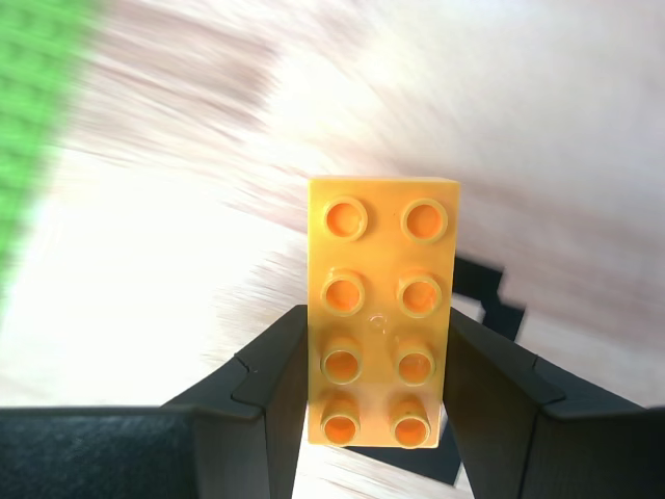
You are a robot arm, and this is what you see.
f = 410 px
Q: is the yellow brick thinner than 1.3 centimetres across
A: no
